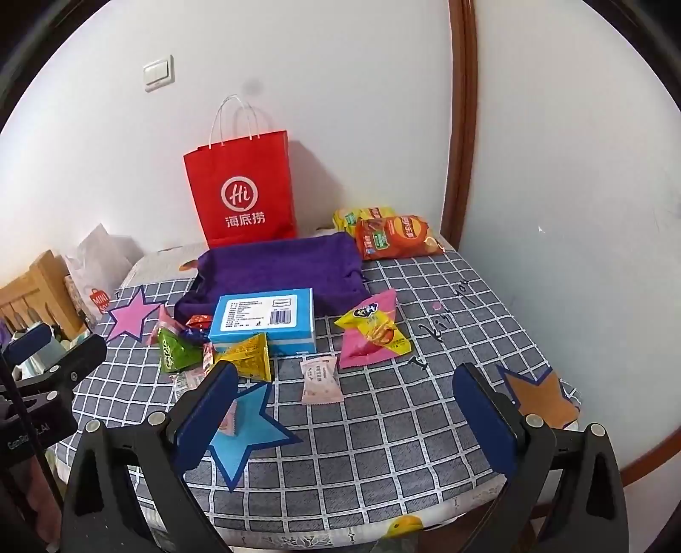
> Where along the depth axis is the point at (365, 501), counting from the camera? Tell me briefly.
Approximately 21.4 cm.
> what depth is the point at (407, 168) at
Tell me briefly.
It's 67.0 cm away.
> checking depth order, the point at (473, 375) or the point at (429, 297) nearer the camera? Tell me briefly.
The point at (473, 375), it seems.
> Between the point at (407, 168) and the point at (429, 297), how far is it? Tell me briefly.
Around 41.0 cm, point to point.
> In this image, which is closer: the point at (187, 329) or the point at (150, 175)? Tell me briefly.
the point at (187, 329)
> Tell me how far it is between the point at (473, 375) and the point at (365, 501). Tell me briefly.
About 23.1 cm apart.
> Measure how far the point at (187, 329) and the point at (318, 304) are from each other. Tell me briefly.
That's roughly 22.4 cm.
